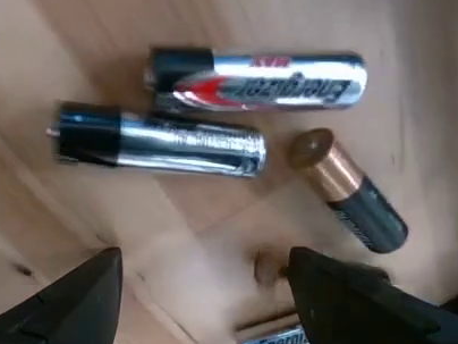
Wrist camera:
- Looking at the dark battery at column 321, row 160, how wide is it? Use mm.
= 13
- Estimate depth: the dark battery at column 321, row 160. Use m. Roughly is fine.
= 0.09
